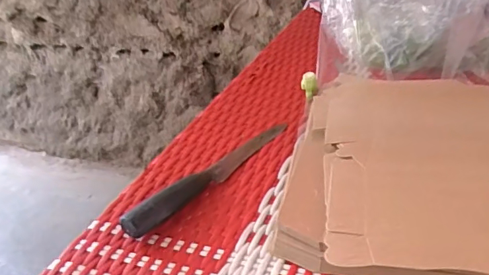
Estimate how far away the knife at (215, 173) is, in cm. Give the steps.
Edges: (121, 229), (288, 125)
Real size across the view ≈ 20.9 cm
Size in the image = √((288 − 121)² + (229 − 125)²) = 197 px
Focal length ≈ 470 px
Distance = focal length × real size / size in the image = 470 × 20.9 / 197 = 49.9 cm
